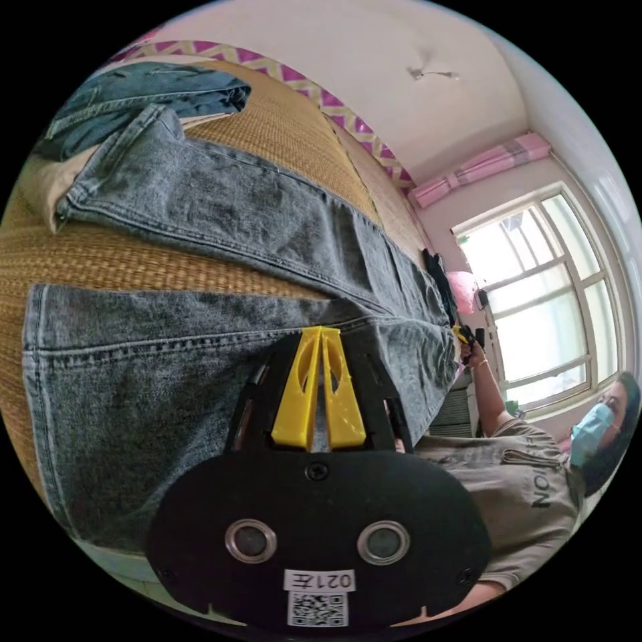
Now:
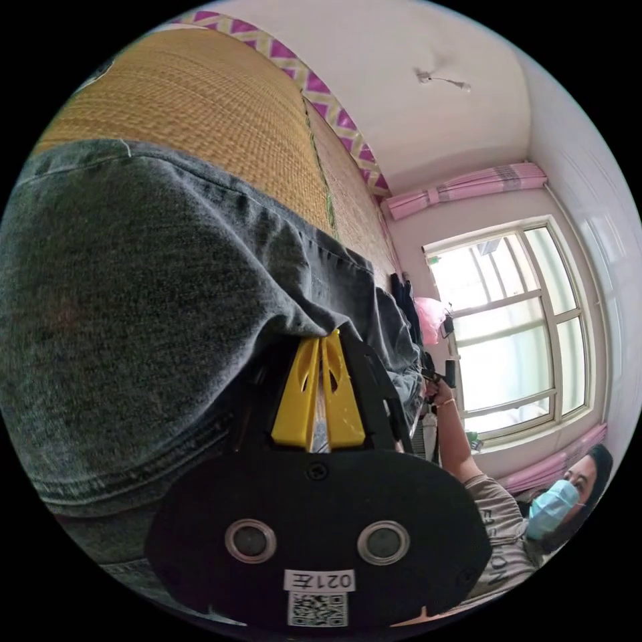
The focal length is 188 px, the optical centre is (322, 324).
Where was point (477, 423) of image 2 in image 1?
[518, 394]
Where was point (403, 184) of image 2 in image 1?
[424, 174]
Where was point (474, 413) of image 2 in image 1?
[515, 383]
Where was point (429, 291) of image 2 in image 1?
[461, 267]
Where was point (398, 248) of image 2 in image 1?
[429, 233]
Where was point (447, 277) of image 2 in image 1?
[478, 254]
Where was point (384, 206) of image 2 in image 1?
[411, 197]
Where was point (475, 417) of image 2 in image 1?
[516, 388]
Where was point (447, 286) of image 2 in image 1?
[479, 262]
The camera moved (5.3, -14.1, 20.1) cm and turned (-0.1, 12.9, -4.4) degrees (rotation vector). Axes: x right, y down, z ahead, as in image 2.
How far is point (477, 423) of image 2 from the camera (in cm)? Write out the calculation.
In image 1: (518, 394)
Lens distortion: too large to triangulate
Depth ≈ 120.8 cm
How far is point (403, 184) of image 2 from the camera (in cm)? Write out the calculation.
In image 1: (424, 174)
Lens distortion: too large to triangulate
Depth ≈ 153.1 cm
